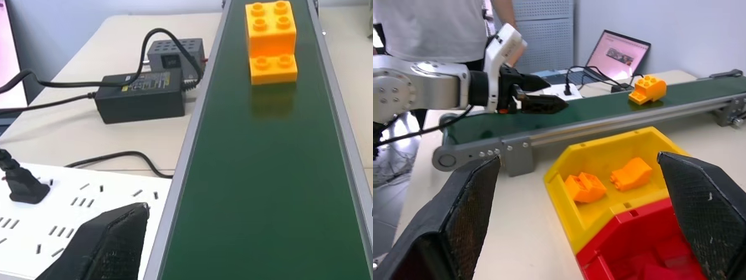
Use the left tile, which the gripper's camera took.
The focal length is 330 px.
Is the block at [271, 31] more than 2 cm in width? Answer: yep
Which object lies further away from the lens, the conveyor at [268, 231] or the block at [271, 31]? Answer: the block
